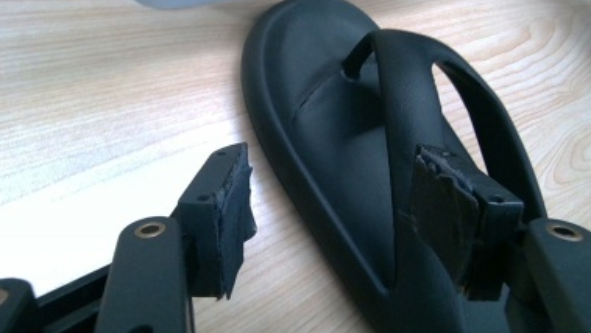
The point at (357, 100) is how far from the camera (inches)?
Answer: roughly 7.6 inches
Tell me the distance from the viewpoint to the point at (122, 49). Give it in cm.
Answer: roughly 17.2 centimeters
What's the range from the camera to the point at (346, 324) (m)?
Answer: roughly 0.162 meters
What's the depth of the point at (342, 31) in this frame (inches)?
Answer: roughly 8.1 inches
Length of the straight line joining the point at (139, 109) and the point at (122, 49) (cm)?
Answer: roughly 3.6 centimeters
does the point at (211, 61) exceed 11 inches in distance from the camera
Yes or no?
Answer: no
